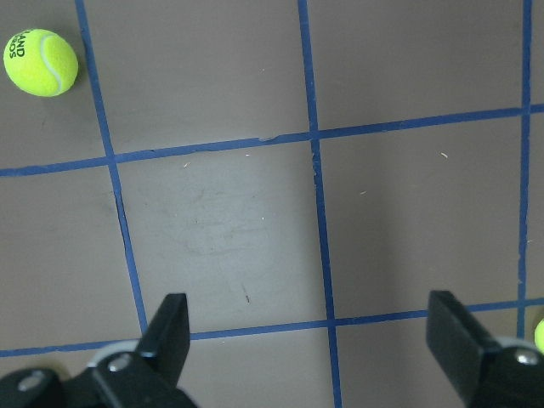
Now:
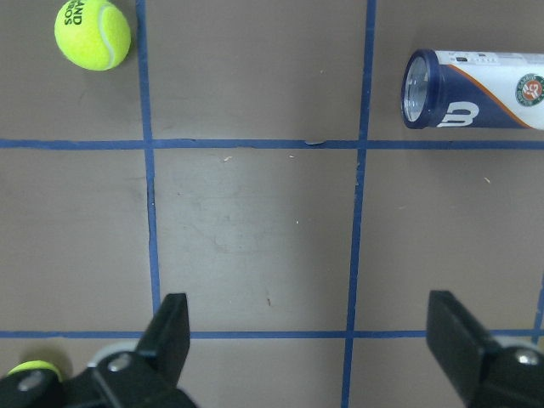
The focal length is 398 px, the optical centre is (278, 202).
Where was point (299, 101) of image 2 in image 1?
[247, 101]
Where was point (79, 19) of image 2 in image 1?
[22, 51]
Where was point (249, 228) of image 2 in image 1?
[217, 229]
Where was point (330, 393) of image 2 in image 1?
[320, 383]
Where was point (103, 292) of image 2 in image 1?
[89, 305]
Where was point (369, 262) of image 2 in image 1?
[339, 249]
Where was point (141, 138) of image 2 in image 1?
[103, 154]
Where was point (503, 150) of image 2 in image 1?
[457, 123]
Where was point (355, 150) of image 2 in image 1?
[308, 142]
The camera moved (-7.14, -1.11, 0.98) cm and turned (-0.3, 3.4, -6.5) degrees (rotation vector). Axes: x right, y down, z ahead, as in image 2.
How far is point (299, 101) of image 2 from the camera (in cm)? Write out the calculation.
Same point in image 1: (247, 101)
Lens distortion: small
With the camera's turn undone = (247, 101) rotated by (0.3, -3.4, 6.5) degrees = (235, 94)
Parallax in x = 235 − 299 = -64 px
Pixels from centre = 235 − 278 = -43 px
Depth = (focal length × move right − pixels from centre × move ahead) / parallax = (398 × (-7.14) − (-43) × 0.98) / (-64) = (-2841.72 − (-42.14)) / (-64) = -2799.58 / (-64) = 43.7 cm
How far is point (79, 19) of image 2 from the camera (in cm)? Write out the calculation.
Same point in image 1: (22, 51)
Lens distortion: small
With the camera's turn undone = (22, 51) rotated by (0.3, -3.4, 6.5) degrees = (7, 12)
Parallax in x = 7 − 79 = -72 px
Pixels from centre = 7 − 278 = -271 px
Depth = (focal length × move right − pixels from centre × move ahead) / parallax = (398 × (-7.14) − (-271) × 0.98) / (-72) = (-2841.72 − (-265.58)) / (-72) = -2576.14 / (-72) = 35.8 cm
